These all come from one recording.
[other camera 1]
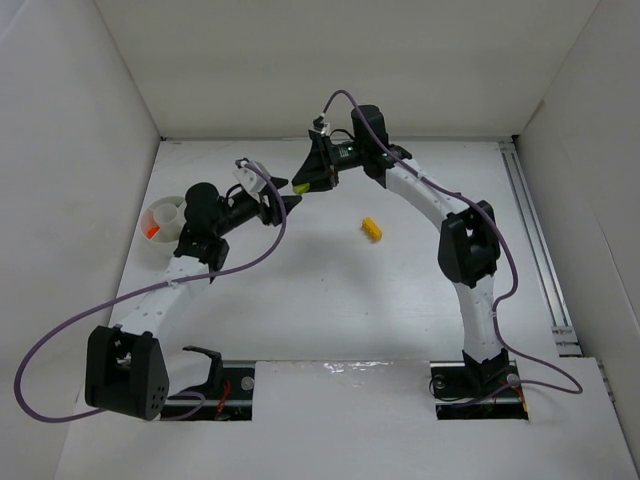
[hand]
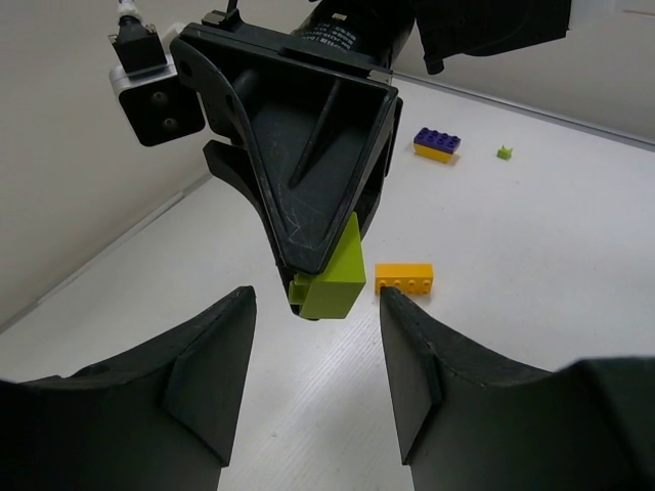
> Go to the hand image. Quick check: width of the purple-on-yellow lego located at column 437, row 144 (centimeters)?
4.3
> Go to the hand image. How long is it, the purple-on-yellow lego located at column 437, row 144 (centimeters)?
6.6
